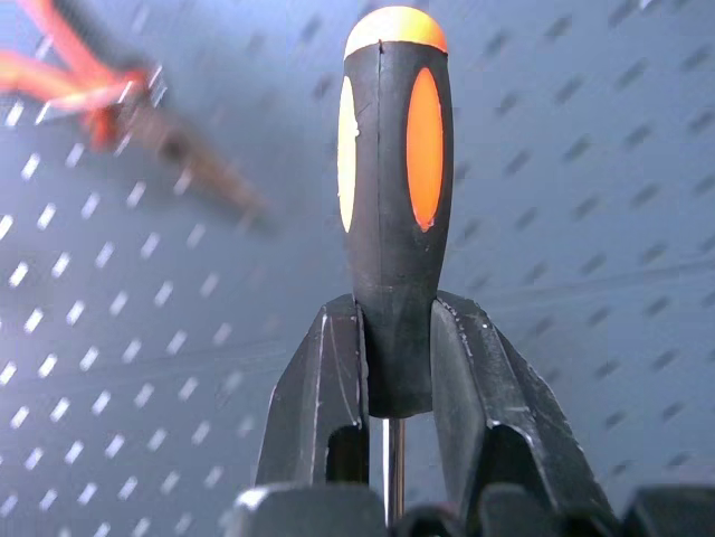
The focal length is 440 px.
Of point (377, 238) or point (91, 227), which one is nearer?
point (377, 238)

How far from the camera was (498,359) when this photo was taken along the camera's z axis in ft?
0.239

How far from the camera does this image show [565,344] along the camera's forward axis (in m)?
0.208

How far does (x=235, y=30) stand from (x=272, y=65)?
0.064 feet

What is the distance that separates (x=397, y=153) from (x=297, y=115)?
11.1cm

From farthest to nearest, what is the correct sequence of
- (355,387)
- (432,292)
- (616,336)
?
(616,336)
(432,292)
(355,387)

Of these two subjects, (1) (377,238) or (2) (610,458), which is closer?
(1) (377,238)

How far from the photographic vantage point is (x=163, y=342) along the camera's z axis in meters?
0.215

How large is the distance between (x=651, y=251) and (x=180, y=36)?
0.220 metres

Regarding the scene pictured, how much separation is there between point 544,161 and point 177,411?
212 millimetres

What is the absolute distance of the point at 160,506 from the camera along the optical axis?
23.5 centimetres

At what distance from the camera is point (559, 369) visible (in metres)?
0.211

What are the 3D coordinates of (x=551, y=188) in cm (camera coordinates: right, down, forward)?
(8.5, -3.6, 19.2)

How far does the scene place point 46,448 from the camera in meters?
0.234

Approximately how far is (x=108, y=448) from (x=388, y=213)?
225 mm

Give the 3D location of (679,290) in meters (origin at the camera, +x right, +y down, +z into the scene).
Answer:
(0.147, 0.009, 0.198)

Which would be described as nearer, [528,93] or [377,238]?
[377,238]

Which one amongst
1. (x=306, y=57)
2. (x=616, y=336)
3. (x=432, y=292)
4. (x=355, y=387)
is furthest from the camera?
(x=616, y=336)

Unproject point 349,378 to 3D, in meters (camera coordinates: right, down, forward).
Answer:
(-0.001, 0.017, 0.070)

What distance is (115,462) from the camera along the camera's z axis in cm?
23.2

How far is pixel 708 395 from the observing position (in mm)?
207

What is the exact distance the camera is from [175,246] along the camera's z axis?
0.201 metres

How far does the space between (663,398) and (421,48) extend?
0.695ft
